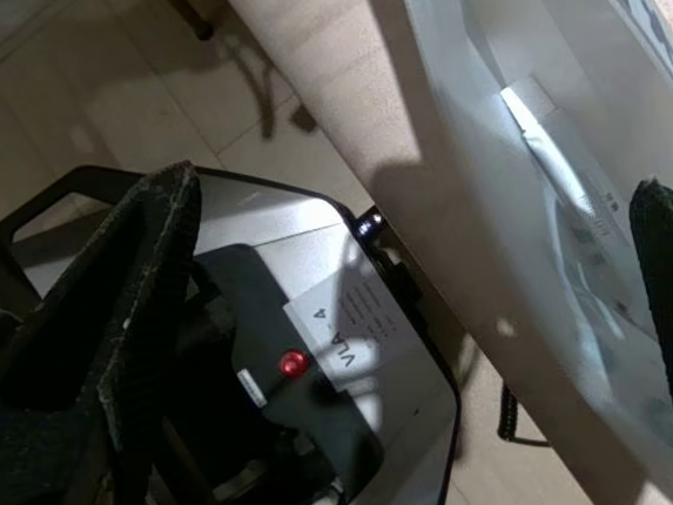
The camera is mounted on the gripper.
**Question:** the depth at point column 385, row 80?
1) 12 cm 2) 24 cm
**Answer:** 2)

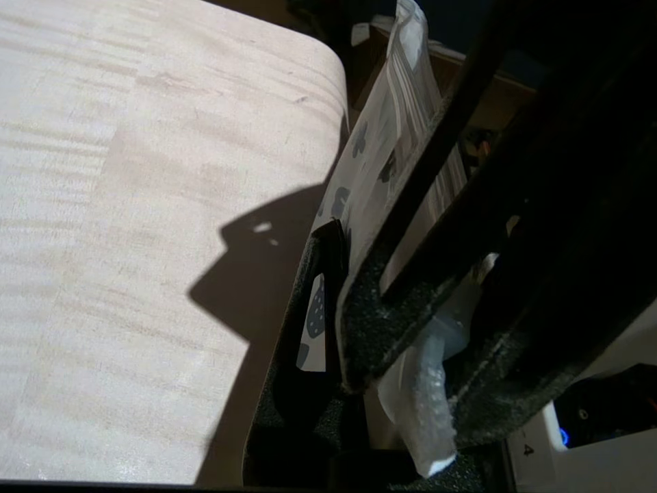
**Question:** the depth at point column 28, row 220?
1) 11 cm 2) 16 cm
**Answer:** 2)

